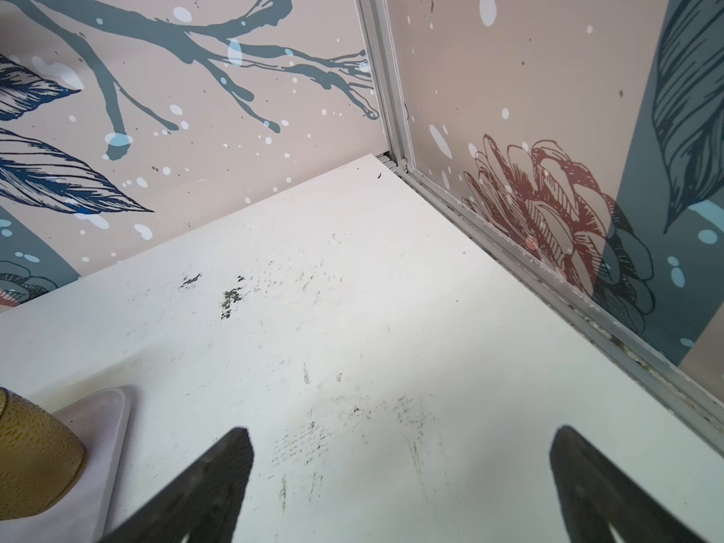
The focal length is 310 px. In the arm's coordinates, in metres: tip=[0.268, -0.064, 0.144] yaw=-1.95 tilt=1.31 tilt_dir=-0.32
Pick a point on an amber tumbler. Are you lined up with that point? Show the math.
Amber tumbler: pixel (39, 462)
Where the gripper would land if lowered straight down: (446, 533)
Error right in the picture ≈ -0.293 m
Error up in the picture ≈ 0.044 m
Picture right, in the arm's axes = (cos(yaw), sin(yaw)) = (cos(-1.95), sin(-1.95)) = (-0.370, -0.929)
Picture up, in the arm's axes = (-sin(yaw), cos(yaw)) = (0.929, -0.370)
Move = error right × picture right + error up × picture up = -0.293 × (-0.370, -0.929) + 0.044 × (0.929, -0.370) = (0.149, 0.256) m
Goal = tip + move = (0.268, -0.064) + (0.149, 0.256) = (0.417, 0.192) m
Length of the move = √(0.149² + 0.256²) = 0.296 m
Lined up (within 0.02 m)? 0.296 ≥ 0.02, so no
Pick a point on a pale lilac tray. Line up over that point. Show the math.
Pale lilac tray: pixel (97, 417)
Where the gripper would land if lowered straight down: (446, 533)
Error right in the picture ≈ -0.320 m
Error up in the picture ≈ 0.092 m
Picture right, in the arm's axes = (cos(yaw), sin(yaw)) = (cos(-1.95), sin(-1.95)) = (-0.370, -0.929)
Picture up, in the arm's axes = (-sin(yaw), cos(yaw)) = (0.929, -0.370)
Move = error right × picture right + error up × picture up = -0.320 × (-0.370, -0.929) + 0.092 × (0.929, -0.370) = (0.204, 0.263) m
Goal = tip + move = (0.268, -0.064) + (0.204, 0.263) = (0.472, 0.199) m
Length of the move = √(0.204² + 0.263²) = 0.333 m
Lined up before the move (within 0.02 m)? 0.333 ≥ 0.02, so no
